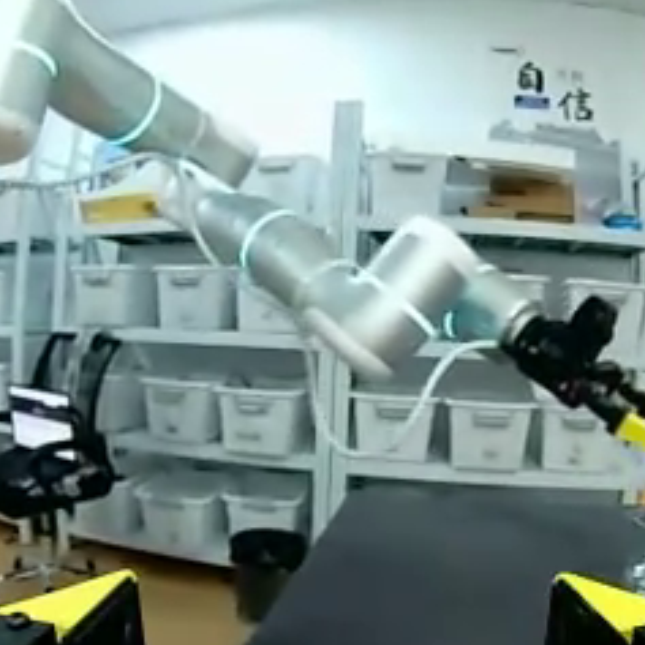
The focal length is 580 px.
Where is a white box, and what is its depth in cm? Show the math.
Position in the image: (268, 423)
Opposite edges: (220, 419), (307, 422)
Size in pixels = sqrt((307 - 220)^2 + (422 - 419)^2) = 87 px
Real size ≈ 30.4 cm
Depth = focal length * real size / size in pixels = 580 * 30.4 / 87 = 202.7 cm
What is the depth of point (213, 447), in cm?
200.7
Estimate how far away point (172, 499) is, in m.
2.04
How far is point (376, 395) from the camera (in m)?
1.94
